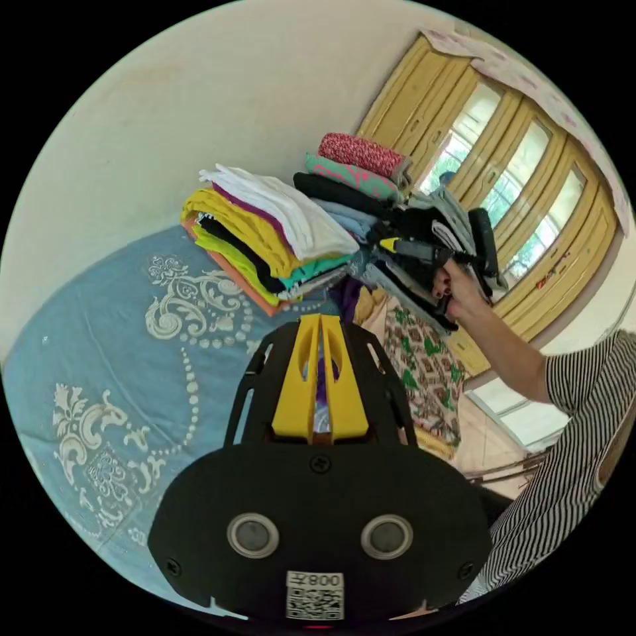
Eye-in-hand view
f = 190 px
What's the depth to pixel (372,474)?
0.044 metres
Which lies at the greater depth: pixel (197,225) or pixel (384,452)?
pixel (197,225)
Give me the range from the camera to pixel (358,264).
0.574 metres
